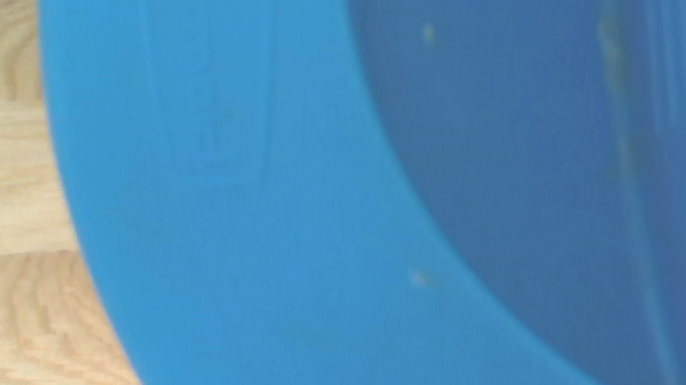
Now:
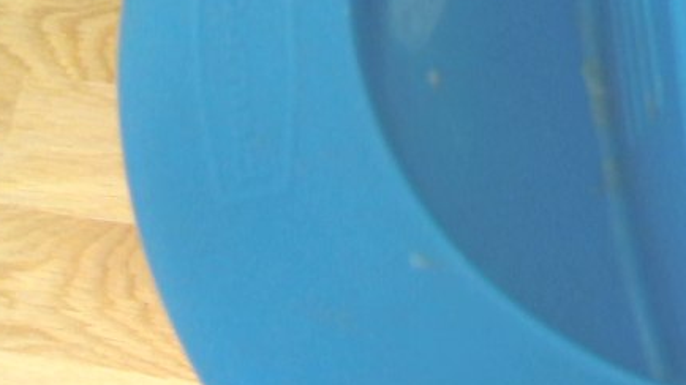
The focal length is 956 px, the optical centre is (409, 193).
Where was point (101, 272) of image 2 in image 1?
[9, 311]
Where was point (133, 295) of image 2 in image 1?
[49, 329]
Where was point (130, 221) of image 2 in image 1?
[28, 248]
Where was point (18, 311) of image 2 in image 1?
out of view
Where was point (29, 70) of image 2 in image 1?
out of view
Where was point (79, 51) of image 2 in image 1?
out of view
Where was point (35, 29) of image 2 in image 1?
out of view
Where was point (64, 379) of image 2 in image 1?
out of view
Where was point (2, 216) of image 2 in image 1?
out of view
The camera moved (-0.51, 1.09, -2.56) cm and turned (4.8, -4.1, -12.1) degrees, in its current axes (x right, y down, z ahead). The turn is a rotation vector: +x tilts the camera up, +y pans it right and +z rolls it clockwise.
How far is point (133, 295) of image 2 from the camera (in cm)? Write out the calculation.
Same point in image 1: (49, 329)
Lens distortion: small
Corrected for the turn = (49, 329) rotated by (-4.8, 4.1, 12.1) degrees = (93, 336)
Disparity in y = 336 - 295 = 41 px
Pixels from centre = 336 - 193 = 143 px
Depth = (focal length * move down - pixels from centre * move ahead) / disparity = (956 * 1.09 - 143 * (-2.56)) / 41 = (1042.04 - (-366.08)) / 41 = 1408.12 / 41 = 34.3 cm
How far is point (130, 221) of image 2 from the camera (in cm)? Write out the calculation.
Same point in image 1: (28, 248)
Lens distortion: small
Corrected for the turn = (28, 248) rotated by (-4.8, 4.1, 12.1) degrees = (92, 253)
Disparity in x = 92 - 130 = -38 px
Pixels from centre = 92 - 409 = -317 px
Depth = (focal length * move right - pixels from centre * move ahead) / disparity = (956 * (-0.51) - (-317) * (-2.56)) / (-38) = (-487.56 - 811.52) / (-38) = -1299.08 / (-38) = 34.2 cm
